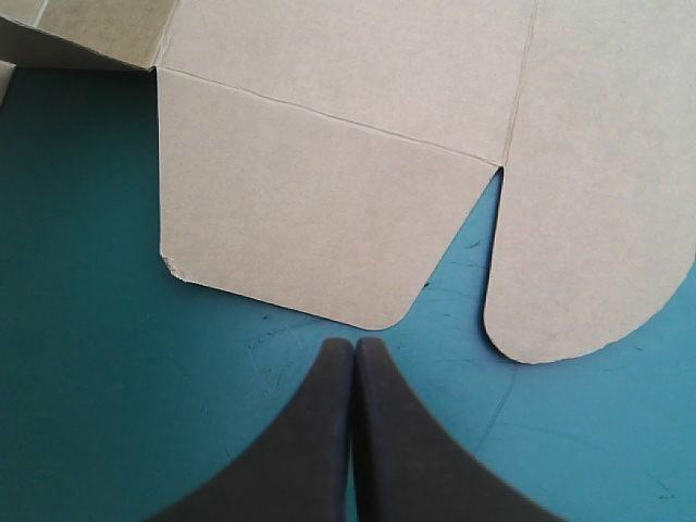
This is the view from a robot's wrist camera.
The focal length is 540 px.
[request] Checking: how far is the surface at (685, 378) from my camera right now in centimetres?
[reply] 24.4 cm.
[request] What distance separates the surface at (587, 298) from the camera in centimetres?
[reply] 24.6 cm.
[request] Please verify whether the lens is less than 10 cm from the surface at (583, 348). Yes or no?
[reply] No.
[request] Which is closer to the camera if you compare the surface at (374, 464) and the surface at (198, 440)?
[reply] The surface at (374, 464).
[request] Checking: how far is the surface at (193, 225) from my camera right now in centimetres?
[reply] 24.7 cm.
